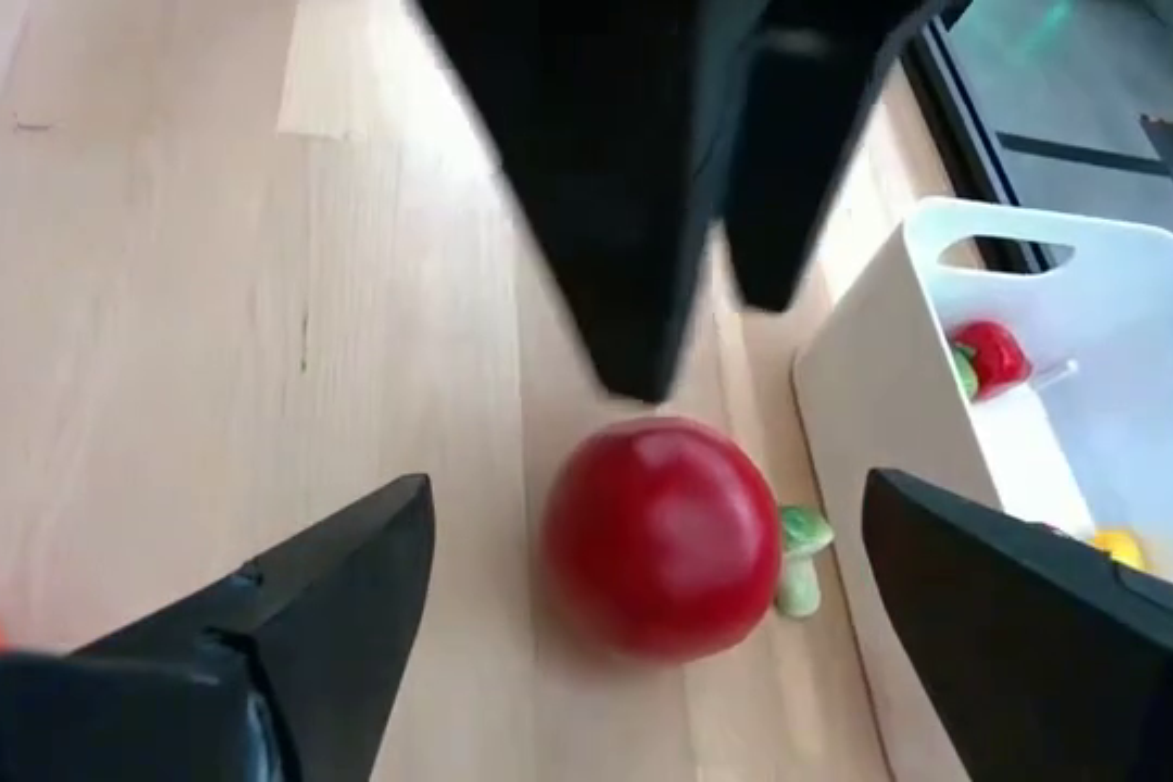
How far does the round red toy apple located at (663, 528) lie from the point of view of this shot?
Approx. 17.9 cm

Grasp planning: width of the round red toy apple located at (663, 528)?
Approx. 6.3 cm

